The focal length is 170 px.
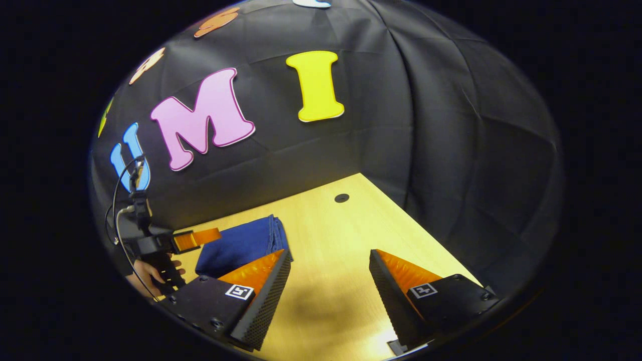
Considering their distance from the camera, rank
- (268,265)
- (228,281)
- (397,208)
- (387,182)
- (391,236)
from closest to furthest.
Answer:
(228,281), (268,265), (391,236), (397,208), (387,182)

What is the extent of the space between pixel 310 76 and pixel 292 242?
0.611m

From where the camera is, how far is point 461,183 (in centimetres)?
47.0

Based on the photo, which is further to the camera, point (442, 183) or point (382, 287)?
point (442, 183)

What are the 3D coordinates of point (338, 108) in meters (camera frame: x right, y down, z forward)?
(0.058, -0.307, 0.520)

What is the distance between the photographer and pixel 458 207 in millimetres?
508

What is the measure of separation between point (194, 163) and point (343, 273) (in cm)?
61.2

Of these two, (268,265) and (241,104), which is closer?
(268,265)

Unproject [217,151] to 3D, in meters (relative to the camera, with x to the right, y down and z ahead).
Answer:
(-0.359, -0.130, 0.465)

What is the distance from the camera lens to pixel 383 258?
0.386 feet

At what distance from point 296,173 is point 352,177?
253mm

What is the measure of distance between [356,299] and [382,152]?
0.606m

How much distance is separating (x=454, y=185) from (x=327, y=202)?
1.733 feet

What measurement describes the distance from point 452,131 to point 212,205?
1.023 metres

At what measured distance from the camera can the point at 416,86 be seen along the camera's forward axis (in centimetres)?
44.2

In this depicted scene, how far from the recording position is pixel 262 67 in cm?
36.9

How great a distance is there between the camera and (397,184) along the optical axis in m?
0.729

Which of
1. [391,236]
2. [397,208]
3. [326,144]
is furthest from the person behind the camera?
[326,144]

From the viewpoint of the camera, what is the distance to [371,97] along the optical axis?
1.679ft

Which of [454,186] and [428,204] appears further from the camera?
[428,204]

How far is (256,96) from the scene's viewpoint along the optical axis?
421mm

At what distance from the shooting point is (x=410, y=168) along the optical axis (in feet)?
2.211

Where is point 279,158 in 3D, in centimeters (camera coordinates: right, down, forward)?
(-15.5, -10.6, 56.8)
